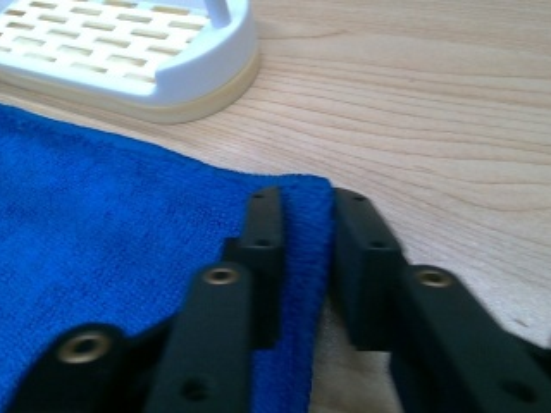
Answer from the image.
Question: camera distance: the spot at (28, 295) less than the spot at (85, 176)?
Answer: Yep

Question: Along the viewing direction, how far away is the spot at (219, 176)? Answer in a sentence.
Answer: It's 11 cm away.

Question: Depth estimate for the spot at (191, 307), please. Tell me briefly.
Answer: 6 cm.

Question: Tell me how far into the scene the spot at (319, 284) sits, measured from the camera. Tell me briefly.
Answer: Depth: 9 cm.

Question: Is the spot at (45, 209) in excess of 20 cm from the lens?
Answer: Nope

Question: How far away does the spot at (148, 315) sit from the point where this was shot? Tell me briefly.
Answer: Maybe 9 cm.

